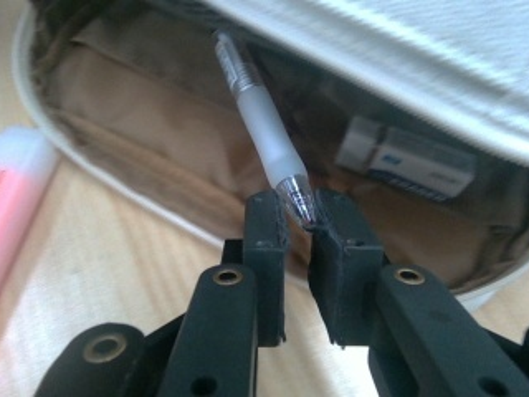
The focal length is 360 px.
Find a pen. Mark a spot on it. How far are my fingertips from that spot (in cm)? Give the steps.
Where the fingertips would meet: at (292, 225), depth ≈ 11.2 cm
Pen: at (260, 124), depth ≈ 11.1 cm
Forward = object depth - fingertip depth = 11.1 - 11.2 = -0.1 cm
Right of the fingertips ≈ -1.0 cm
Down from the fingertips ≈ -3.1 cm
Straight-line distance = sqrt(forward^2 + right^2 + down^2) = sqrt((-0.1)^2 + (-1.0)^2 + (-3.1)^2) = 3.3 cm
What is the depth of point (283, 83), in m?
0.152
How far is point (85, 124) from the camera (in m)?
0.145
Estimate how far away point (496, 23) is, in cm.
6.6
